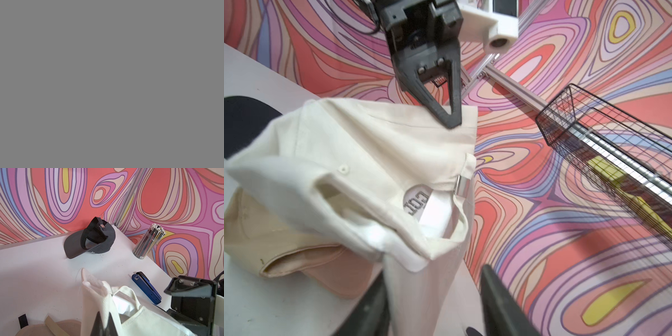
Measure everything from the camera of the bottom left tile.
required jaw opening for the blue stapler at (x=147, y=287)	2.0in
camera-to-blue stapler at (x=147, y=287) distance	18.6in
